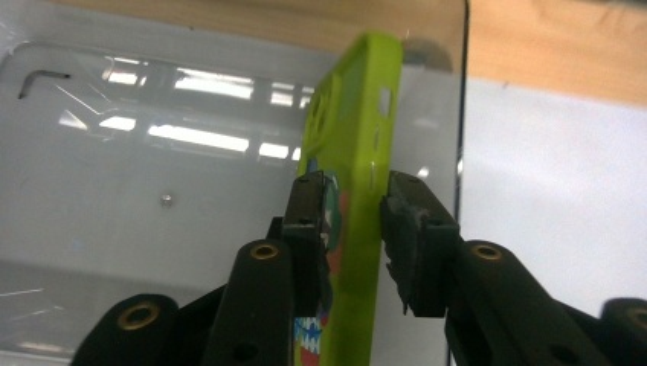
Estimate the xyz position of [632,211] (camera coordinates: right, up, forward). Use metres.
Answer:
(0.187, -0.017, 0.199)

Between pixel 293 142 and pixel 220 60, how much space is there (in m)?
0.07

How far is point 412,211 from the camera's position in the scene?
80 millimetres

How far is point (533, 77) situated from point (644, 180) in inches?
3.71

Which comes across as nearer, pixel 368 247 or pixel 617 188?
pixel 368 247

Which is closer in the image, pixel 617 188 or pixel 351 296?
pixel 351 296

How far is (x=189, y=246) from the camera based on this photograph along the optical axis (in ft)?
0.57

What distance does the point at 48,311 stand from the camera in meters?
0.16

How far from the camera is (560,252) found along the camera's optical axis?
19.0 centimetres

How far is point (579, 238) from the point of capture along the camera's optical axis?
193mm

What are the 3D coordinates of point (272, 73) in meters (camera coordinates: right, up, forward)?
(-0.030, 0.066, 0.199)

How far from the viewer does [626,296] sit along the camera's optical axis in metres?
0.19

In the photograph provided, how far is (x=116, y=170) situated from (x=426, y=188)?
0.17m

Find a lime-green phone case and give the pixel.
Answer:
(354, 138)

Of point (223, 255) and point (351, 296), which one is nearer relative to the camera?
point (351, 296)

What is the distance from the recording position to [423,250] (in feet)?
0.24

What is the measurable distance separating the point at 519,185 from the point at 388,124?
0.466 feet

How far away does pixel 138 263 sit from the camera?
6.75 inches
